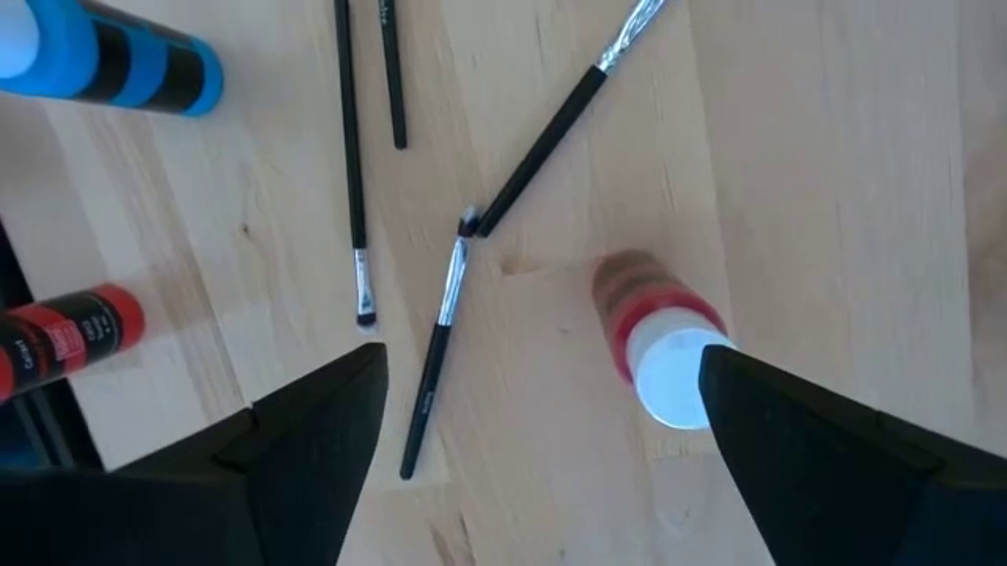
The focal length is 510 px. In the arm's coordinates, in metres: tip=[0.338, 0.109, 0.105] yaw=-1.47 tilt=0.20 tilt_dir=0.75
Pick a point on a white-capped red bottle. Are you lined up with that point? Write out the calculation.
White-capped red bottle: pixel (671, 352)
Going straight down, the gripper lands at: (558, 268)
Gap right in the image ≈ 0.029 m
Gap up in the image ≈ -0.002 m
Image right, in the arm's axes = (cos(yaw), sin(yaw)) = (cos(-1.47), sin(-1.47)) = (0.101, -0.995)
Image up, in the arm's axes = (-sin(yaw), cos(yaw)) = (0.995, 0.101)
Move = gap right × image right + gap up × image up = 0.029 × (0.101, -0.995) + (-0.002) × (0.995, 0.101) = (0.001, -0.029) m
Goal = tip + move = (0.338, 0.109) + (0.001, -0.029) = (0.339, 0.080) m
Distance to move = √(0.001² + (-0.029)²) = 0.029 m
Lined up (within 0.02 m)? 0.029 ≥ 0.02, so no
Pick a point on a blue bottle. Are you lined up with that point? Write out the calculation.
Blue bottle: pixel (93, 55)
Going straight down, the gripper lands at: (558, 268)
Gap right in the image ≈ -0.144 m
Gap up in the image ≈ 0.076 m
Image right, in the arm's axes = (cos(yaw), sin(yaw)) = (cos(-1.47), sin(-1.47)) = (0.101, -0.995)
Image up, in the arm's axes = (-sin(yaw), cos(yaw)) = (0.995, 0.101)
Move = gap right × image right + gap up × image up = -0.144 × (0.101, -0.995) + 0.076 × (0.995, 0.101) = (0.061, 0.151) m
Goal = tip + move = (0.338, 0.109) + (0.061, 0.151) = (0.399, 0.260) m
Distance to move = √(0.061² + 0.151²) = 0.163 m
Lined up (within 0.02 m)? 0.163 ≥ 0.02, so no
